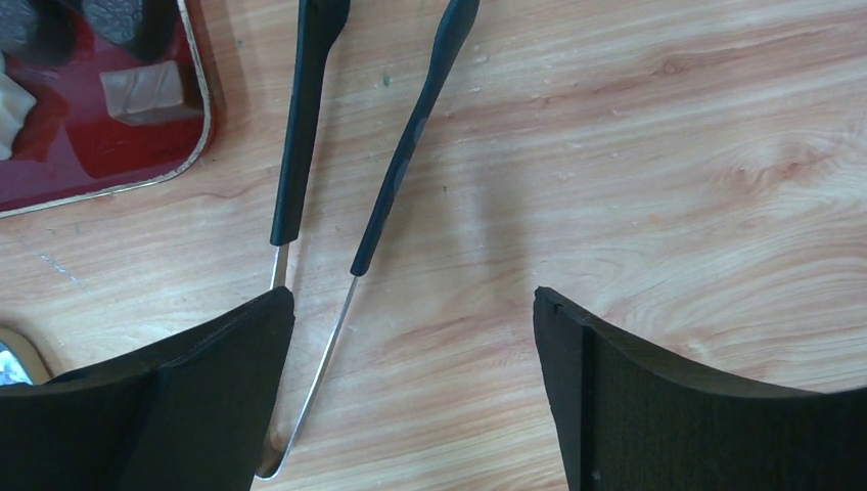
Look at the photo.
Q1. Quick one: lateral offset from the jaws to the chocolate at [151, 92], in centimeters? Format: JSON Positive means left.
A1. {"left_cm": 10.9}

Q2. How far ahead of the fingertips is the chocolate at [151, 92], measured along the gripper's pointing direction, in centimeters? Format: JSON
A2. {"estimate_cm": 8.1}

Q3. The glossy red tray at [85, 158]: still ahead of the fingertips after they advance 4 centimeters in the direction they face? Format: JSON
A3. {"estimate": true}

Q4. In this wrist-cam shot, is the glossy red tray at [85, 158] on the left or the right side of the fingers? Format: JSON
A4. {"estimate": "left"}

